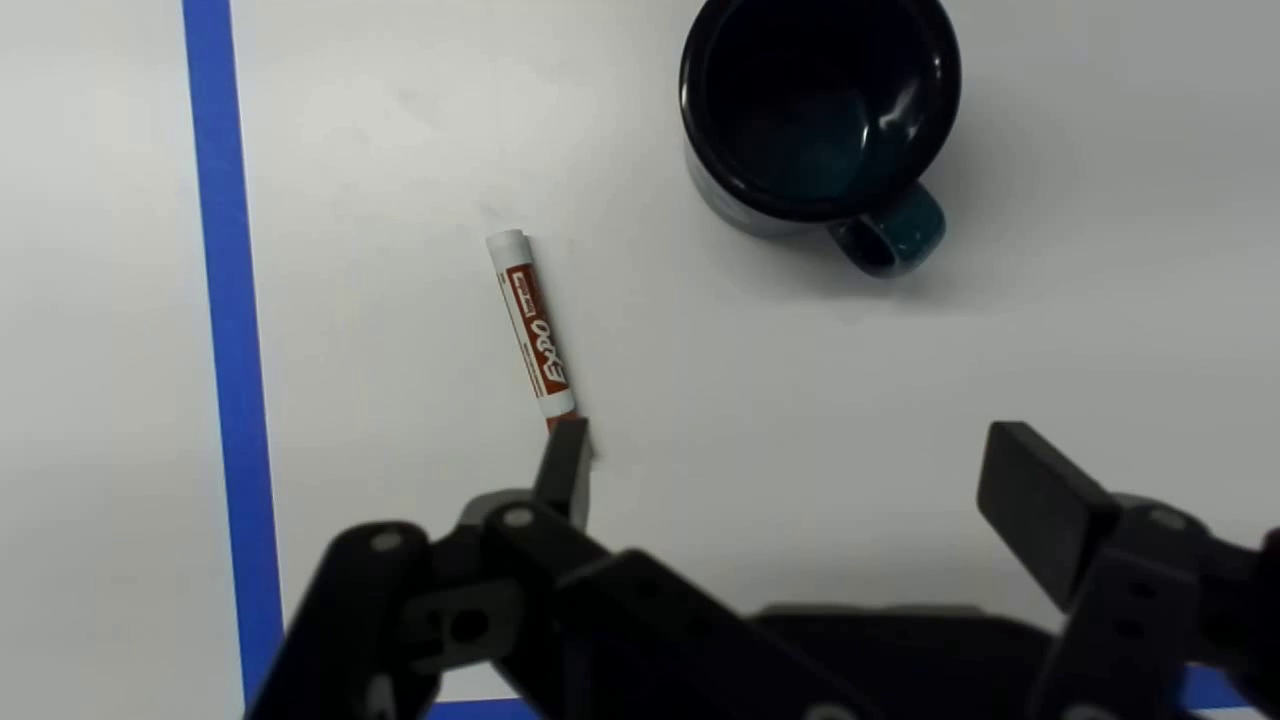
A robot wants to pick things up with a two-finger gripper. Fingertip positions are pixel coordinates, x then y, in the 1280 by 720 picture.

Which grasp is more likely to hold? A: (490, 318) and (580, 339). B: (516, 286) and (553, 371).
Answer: A

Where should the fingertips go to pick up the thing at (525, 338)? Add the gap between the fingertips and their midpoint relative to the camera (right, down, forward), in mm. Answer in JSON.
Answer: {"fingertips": [[496, 331], [570, 309]], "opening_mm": 39, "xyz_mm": [-56, -22, 373]}

